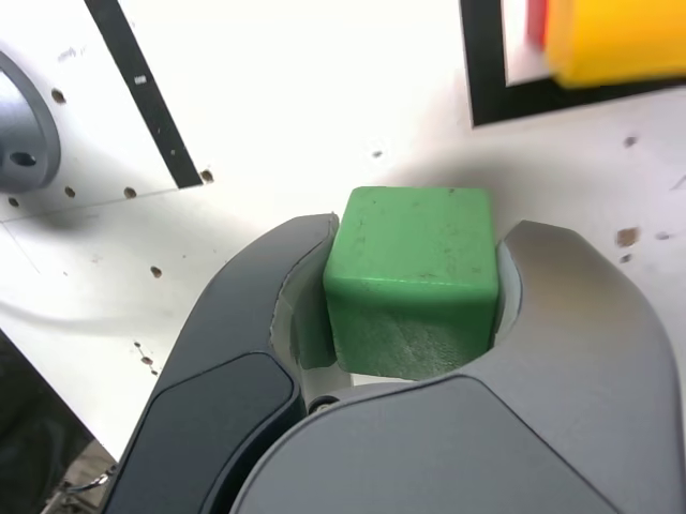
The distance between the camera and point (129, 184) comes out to 0.286 m.
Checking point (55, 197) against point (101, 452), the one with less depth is point (55, 197).
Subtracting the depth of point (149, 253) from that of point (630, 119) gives -0.118 m.
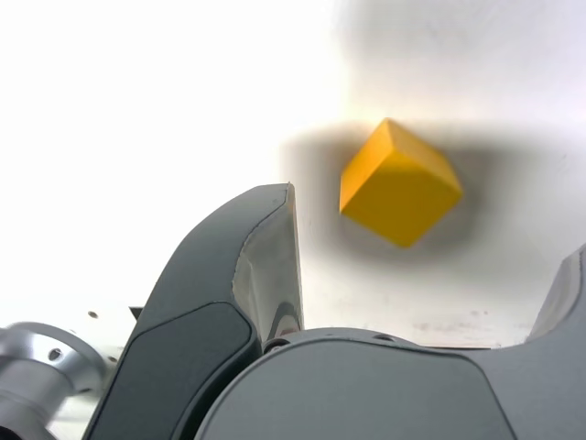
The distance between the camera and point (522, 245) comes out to 0.213 m.
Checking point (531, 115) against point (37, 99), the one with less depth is point (531, 115).
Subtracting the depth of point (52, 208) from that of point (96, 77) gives -0.058 m.
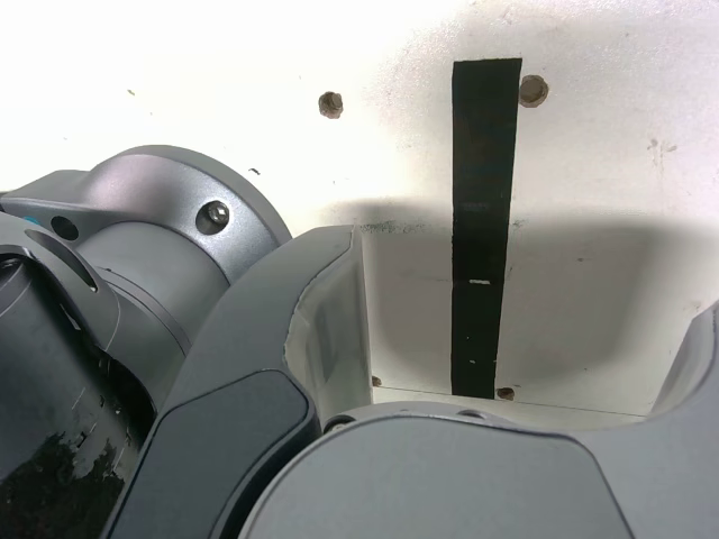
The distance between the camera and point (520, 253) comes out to 0.163 m.
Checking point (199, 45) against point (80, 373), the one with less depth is point (80, 373).
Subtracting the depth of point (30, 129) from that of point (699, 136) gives -0.054 m.
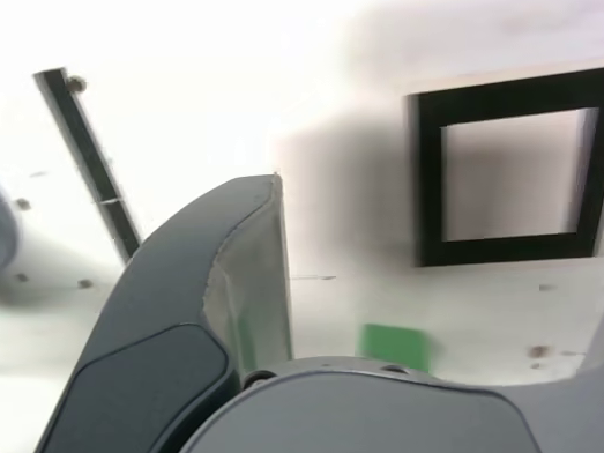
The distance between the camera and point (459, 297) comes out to 0.285 m.
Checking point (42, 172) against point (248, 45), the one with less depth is point (248, 45).
